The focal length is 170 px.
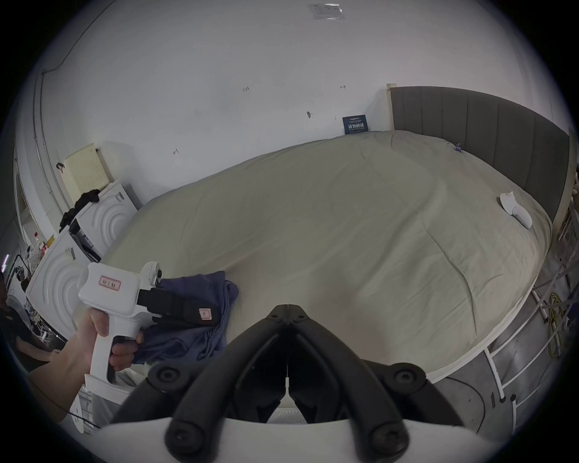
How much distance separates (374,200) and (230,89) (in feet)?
3.561

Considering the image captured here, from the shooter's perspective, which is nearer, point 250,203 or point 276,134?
point 250,203

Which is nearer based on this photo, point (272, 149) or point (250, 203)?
point (250, 203)

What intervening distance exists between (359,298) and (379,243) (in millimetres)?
110

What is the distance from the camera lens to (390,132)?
2.655ft

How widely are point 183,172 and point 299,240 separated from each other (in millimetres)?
1217

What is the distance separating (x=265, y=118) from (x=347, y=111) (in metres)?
0.546

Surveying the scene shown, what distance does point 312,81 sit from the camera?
0.794m

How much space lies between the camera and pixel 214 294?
240mm

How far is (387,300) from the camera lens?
0.648ft

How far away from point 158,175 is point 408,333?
162.9 centimetres

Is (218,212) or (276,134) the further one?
(276,134)

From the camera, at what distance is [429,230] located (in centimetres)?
25.5

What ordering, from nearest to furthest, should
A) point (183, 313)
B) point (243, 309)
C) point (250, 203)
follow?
point (183, 313)
point (243, 309)
point (250, 203)

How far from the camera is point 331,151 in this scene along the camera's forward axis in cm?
71.3

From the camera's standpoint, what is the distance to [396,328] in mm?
166

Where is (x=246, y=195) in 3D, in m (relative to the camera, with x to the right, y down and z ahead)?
(-0.145, -0.122, 0.551)

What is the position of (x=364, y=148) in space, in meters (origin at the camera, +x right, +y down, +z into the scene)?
(0.324, -0.364, 0.646)

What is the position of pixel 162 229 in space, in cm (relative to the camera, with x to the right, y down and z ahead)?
(-50.5, -0.9, 56.0)

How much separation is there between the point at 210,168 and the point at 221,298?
1.130 m

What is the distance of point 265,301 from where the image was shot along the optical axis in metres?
0.248

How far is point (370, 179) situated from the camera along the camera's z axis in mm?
432

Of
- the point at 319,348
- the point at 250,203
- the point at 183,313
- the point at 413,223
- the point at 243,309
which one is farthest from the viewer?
the point at 250,203
